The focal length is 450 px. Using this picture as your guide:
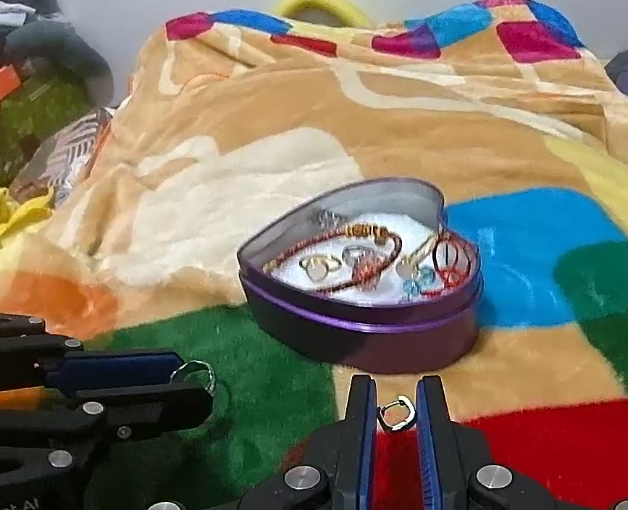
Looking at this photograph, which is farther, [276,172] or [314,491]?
[276,172]

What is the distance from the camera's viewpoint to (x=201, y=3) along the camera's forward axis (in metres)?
1.377

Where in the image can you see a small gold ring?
(397,414)

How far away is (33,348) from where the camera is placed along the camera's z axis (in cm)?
15.0

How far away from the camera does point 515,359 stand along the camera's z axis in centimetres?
15.1

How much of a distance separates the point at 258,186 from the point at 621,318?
24.2cm

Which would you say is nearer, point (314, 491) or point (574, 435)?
point (314, 491)

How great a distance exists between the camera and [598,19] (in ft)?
3.519

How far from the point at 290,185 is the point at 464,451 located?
239 mm

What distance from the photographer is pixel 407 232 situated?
0.688 feet

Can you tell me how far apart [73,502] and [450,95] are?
37.4cm

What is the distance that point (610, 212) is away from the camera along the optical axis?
0.677ft

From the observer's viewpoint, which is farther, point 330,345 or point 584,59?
point 584,59

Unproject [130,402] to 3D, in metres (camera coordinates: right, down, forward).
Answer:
(-0.065, 0.049, 0.139)

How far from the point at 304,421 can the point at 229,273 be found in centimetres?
10.3

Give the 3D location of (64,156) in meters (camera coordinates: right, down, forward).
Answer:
(-0.673, -0.264, 1.044)

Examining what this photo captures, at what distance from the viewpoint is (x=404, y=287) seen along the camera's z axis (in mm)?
173

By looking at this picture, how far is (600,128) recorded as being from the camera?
375mm
